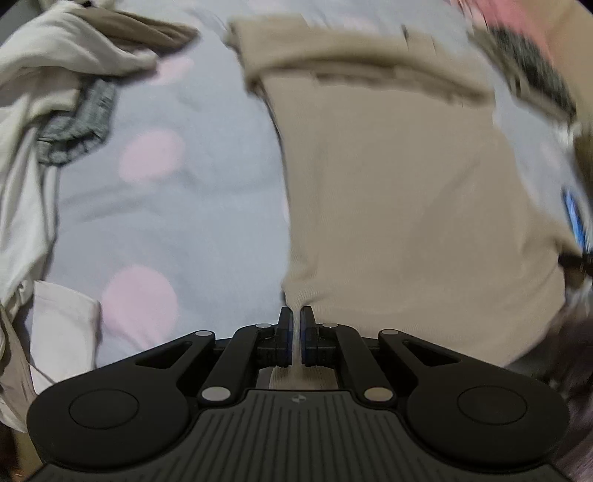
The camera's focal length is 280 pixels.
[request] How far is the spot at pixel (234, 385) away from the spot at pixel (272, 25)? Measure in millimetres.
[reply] Around 407 millimetres, point to point.
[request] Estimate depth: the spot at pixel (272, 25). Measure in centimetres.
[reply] About 28.6 centimetres.
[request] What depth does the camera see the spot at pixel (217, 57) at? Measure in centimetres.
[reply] Estimated at 28.7 centimetres.
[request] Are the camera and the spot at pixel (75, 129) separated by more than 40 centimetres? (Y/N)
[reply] N
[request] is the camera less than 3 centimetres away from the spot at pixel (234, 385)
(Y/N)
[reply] N
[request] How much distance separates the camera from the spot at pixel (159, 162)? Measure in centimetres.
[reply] Depth: 23.2 centimetres.
